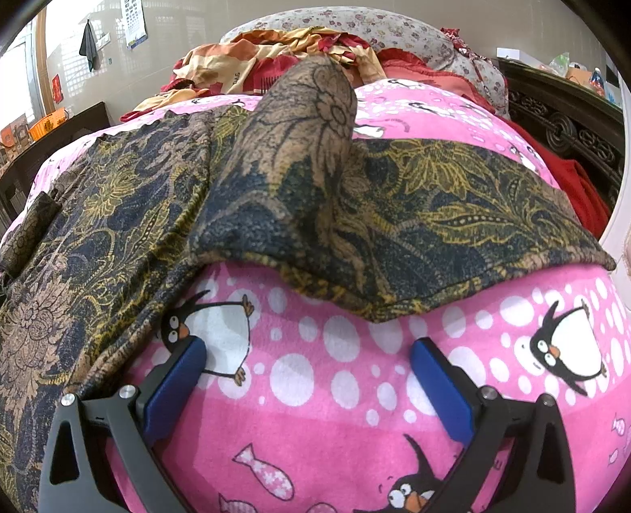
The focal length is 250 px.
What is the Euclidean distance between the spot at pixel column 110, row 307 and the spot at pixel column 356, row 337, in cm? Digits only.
13.4
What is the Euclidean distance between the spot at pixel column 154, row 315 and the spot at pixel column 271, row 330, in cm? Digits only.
6.1
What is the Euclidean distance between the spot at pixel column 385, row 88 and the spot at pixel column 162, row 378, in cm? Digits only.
41.4
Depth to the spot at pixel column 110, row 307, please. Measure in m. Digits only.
0.104
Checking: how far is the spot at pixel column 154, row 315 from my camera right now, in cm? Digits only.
10.2
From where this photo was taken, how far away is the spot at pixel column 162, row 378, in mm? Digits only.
67
